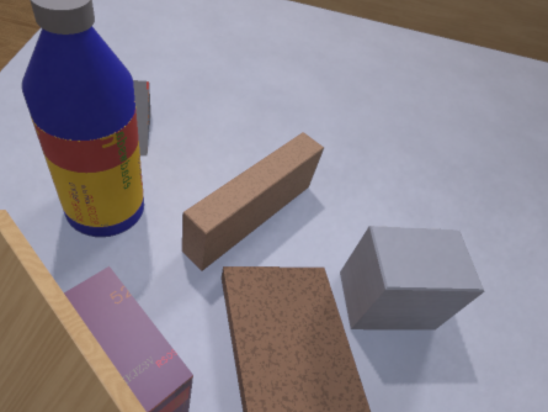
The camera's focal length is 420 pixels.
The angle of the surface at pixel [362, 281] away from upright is 0 degrees.
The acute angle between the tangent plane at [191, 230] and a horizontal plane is 89 degrees.
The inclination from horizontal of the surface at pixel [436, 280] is 0 degrees.
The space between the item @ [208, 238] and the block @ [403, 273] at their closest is 3.0 inches.
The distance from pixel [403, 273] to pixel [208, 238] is 5.3 inches.
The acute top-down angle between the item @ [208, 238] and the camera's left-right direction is 48 degrees.
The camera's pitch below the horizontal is 51 degrees.
